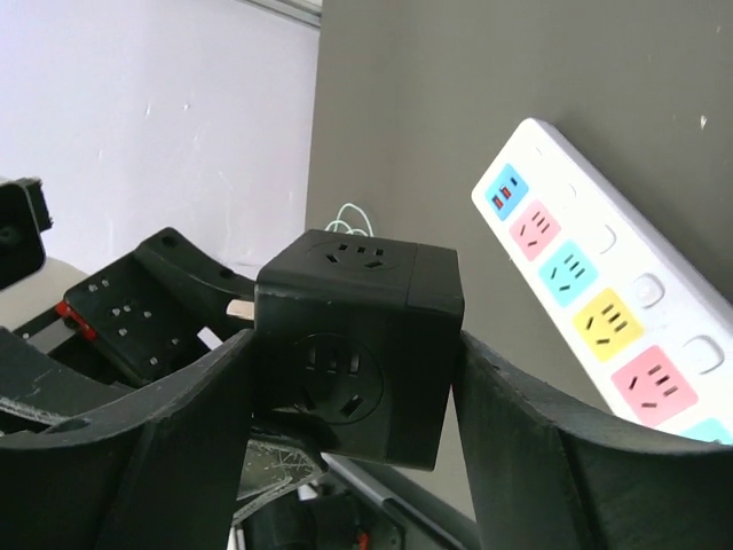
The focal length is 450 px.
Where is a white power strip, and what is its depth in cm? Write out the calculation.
Position in the image: (647, 327)
Opposite edges: (567, 342), (668, 242)
Size in pixels = √((668 - 567)² + (342 - 242)²) = 142 px
True size ≈ 8.2 cm
Depth = focal length × true size / size in pixels = 450 × 8.2 / 142 = 26.0 cm
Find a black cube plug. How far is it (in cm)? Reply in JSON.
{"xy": [360, 314], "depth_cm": 12.3}
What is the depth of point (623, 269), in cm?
25.8
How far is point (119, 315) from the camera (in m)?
0.195
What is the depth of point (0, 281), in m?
0.178
